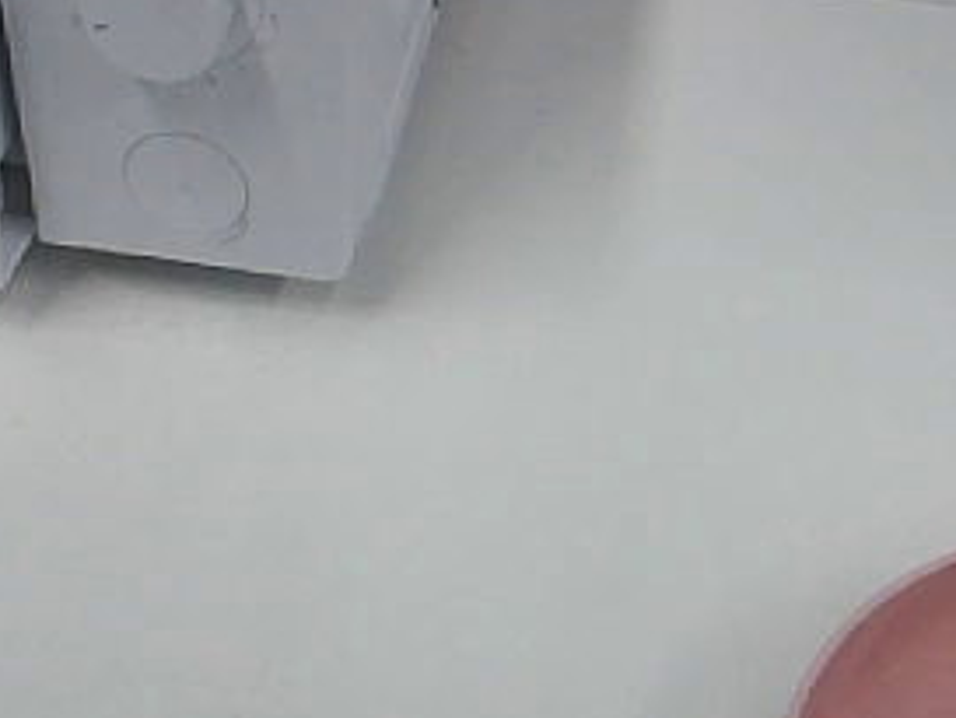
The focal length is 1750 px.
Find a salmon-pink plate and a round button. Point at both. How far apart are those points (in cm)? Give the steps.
Salmon-pink plate: at (947, 716), depth ≈ 42.3 cm
Round button: at (183, 180), depth ≈ 49.6 cm
Difference across the image ≈ 24.7 cm
Depth difference = 49.6 - 42.3 = 7.3 cm
Total distance = √(difference across the image² + depth difference²) = √(24.7² + 7.3²) = 25.8 cm
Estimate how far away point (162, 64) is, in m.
0.449
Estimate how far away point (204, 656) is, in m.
0.437
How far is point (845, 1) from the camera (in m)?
0.663
